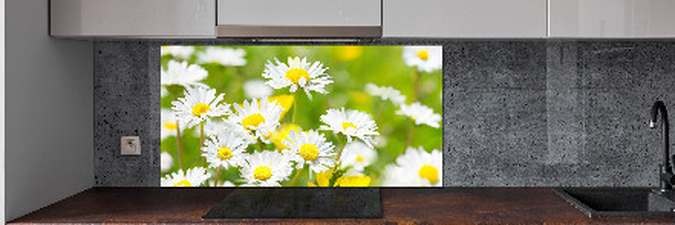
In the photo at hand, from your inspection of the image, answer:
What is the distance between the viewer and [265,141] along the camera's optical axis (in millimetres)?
2840

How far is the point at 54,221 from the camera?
2184mm

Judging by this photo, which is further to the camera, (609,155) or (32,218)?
(609,155)

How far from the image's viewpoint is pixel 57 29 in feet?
8.03

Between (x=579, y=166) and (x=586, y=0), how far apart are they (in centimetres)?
66

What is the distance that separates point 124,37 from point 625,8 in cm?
152

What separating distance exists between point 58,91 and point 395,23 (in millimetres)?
1067

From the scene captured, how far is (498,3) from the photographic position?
2.38m

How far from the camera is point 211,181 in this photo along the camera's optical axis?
2844 millimetres

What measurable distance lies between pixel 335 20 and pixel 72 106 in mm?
928

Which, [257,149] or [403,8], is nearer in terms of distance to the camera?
[403,8]

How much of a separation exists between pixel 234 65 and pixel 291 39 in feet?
1.48

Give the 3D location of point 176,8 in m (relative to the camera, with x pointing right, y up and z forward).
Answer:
(-0.48, 0.31, 2.43)

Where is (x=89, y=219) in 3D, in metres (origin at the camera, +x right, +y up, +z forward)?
(-0.67, -0.29, 2.19)

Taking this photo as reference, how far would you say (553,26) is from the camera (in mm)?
2371

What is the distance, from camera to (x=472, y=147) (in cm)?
278

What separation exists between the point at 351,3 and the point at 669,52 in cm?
117

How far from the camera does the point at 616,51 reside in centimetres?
274

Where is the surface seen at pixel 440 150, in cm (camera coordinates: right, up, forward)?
(36, -13, 278)

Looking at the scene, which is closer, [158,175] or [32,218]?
[32,218]

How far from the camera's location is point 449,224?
6.85 ft
